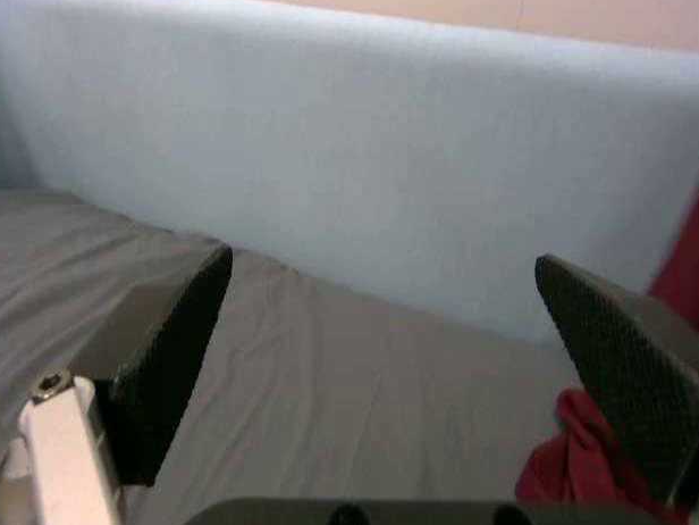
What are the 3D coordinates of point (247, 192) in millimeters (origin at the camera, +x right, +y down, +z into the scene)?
(-158, -81, 572)

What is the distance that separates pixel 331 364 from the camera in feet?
1.467

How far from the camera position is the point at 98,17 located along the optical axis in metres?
0.563

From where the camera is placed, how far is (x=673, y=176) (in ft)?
1.341

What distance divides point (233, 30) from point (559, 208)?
46.3 centimetres

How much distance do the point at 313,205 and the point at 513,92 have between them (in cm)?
28.4

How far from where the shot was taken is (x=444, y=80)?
44.5cm

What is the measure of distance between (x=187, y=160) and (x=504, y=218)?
0.479m

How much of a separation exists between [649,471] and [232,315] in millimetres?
474

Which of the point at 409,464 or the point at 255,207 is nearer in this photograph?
the point at 409,464

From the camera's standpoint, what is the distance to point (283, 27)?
484 millimetres

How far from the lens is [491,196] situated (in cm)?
46.9

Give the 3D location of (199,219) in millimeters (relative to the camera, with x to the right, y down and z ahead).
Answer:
(-255, -54, 622)

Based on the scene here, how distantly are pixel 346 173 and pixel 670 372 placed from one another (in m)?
0.459

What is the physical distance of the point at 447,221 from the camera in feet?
1.629

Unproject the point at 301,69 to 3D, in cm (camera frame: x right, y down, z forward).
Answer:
(-6.5, -19.3, 49.1)

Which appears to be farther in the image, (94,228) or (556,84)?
(94,228)

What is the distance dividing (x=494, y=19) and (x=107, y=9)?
1.974ft

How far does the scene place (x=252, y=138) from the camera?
0.541m

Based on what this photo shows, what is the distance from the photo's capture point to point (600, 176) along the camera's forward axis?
42.8 centimetres

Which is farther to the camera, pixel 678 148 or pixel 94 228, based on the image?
pixel 94 228
